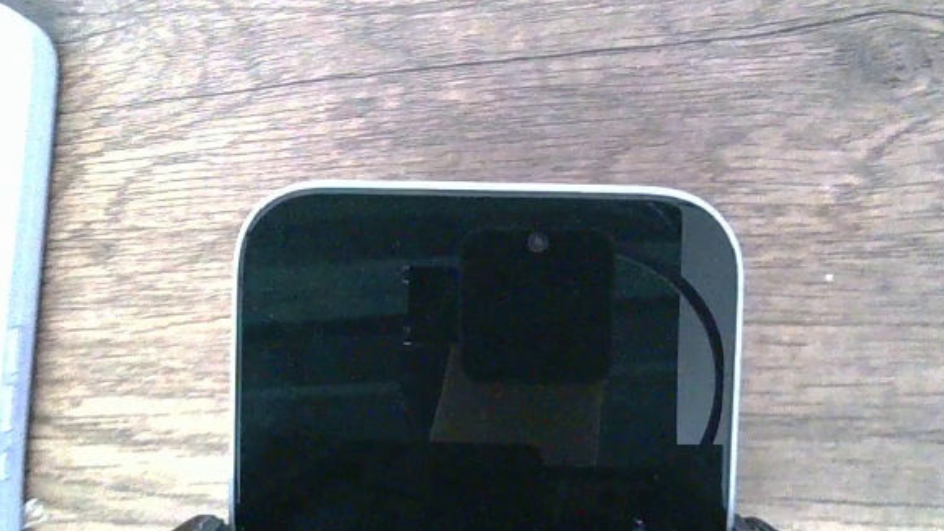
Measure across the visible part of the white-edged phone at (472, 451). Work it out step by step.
Actual size ≈ 6.9 cm
Edge pixels: (236, 447), (734, 456)
Size in pixels = √((734 - 236)² + (456 - 447)²) = 498 px
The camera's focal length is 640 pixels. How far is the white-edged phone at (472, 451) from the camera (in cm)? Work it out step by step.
Depth = focal length × actual size / size in pixels = 640 × 6.9 / 498 = 8.9 cm
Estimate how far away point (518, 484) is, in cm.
8.8
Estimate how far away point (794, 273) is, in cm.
13.3
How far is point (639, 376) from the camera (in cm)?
8.7
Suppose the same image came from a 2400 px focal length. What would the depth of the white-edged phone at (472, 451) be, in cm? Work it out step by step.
Depth = focal length × actual size / size in pixels = 2400 × 6.9 / 498 = 33.3 cm
